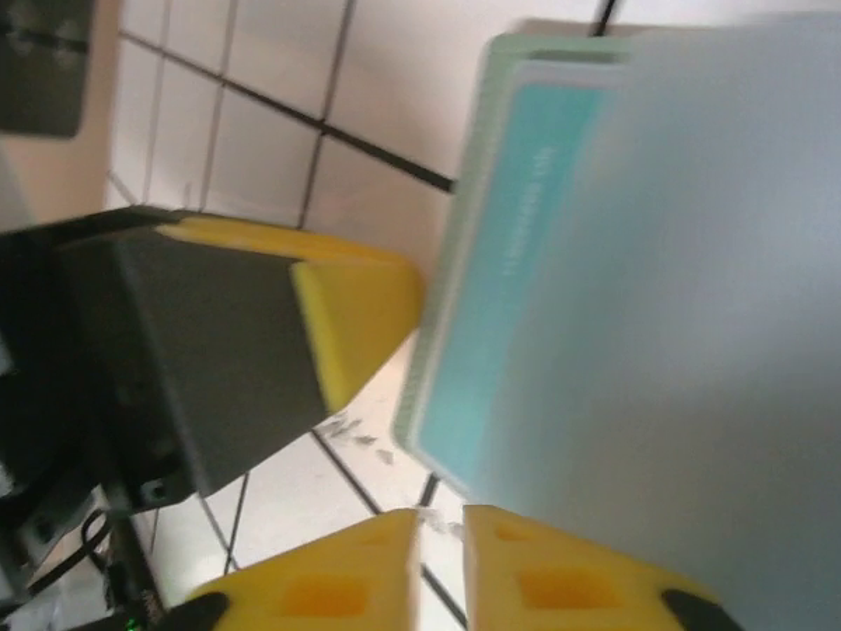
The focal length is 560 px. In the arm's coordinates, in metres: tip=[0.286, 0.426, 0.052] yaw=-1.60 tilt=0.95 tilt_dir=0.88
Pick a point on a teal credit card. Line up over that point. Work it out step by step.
Teal credit card: pixel (551, 115)
Going straight down, the gripper lands at: (576, 495)
Error right in the image ≈ 0.000 m
Error up in the image ≈ 0.083 m
Image right, in the arm's axes = (cos(yaw), sin(yaw)) = (cos(-1.60), sin(-1.60)) = (-0.029, -1.000)
Image up, in the arm's axes = (-sin(yaw), cos(yaw)) = (1.000, -0.029)
Move = error right × image right + error up × image up = 0.000 × (-0.029, -1.000) + 0.083 × (1.000, -0.029) = (0.083, -0.002) m
Goal = tip + move = (0.286, 0.426) + (0.083, -0.002) = (0.369, 0.424) m
Length of the move = √(0.083² + (-0.002)²) = 0.083 m
Lined up to begin with (within 0.02 m)? 0.083 ≥ 0.02, so no
